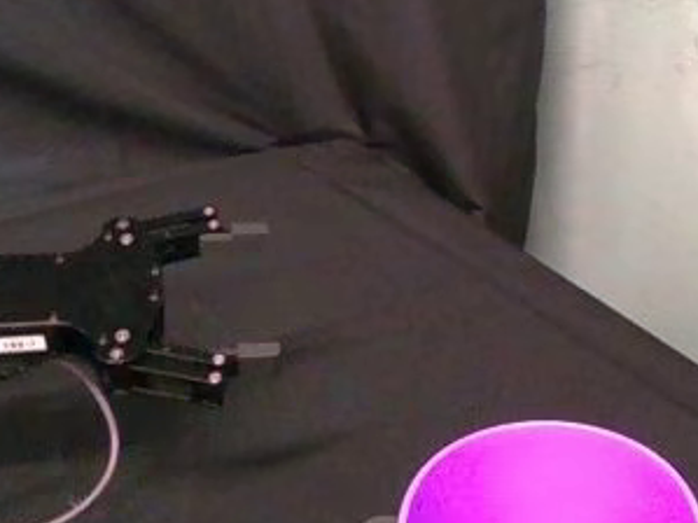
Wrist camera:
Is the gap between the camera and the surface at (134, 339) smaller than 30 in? Yep.
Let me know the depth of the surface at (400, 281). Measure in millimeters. 674 mm, roughly.
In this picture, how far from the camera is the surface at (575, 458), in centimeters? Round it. About 16 cm from the camera.
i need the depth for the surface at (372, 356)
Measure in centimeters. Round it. Roughly 59 cm.
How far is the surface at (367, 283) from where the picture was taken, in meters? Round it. About 0.67 m from the camera.
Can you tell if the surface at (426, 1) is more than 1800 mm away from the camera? Nope.
